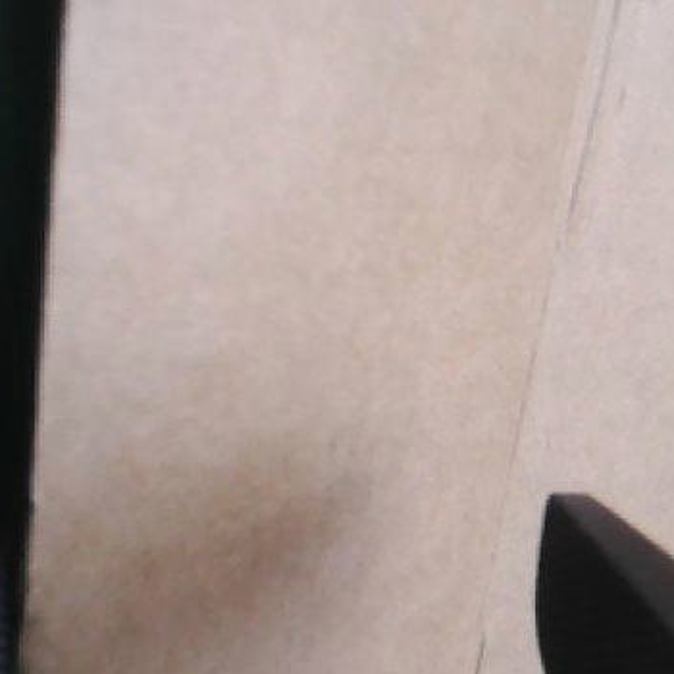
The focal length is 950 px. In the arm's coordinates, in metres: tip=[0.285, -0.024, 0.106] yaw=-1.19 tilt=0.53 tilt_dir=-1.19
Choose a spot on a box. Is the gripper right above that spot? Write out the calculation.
Box: at (291, 293)
Spot straight below the gripper: (205, 485)
Gap right in the picture ≈ 0.007 m
Gap up in the picture ≈ 0.033 m
Picture right, in the arm's axes = (cos(yaw), sin(yaw)) = (cos(-1.19), sin(-1.19)) = (0.372, -0.928)
Picture up, in the arm's axes = (-sin(yaw), cos(yaw)) = (0.928, 0.372)
Move = gap right * picture right + gap up * picture up = 0.007 * (0.372, -0.928) + 0.033 * (0.928, 0.372) = (0.033, 0.006) m
Target = tip + move = (0.285, -0.024) + (0.033, 0.006) = (0.318, -0.018) m
Distance to move = sqrt(0.033^2 + 0.006^2) = 0.034 m
Lined up (within 0.02 m)? 0.034 >= 0.02, so no
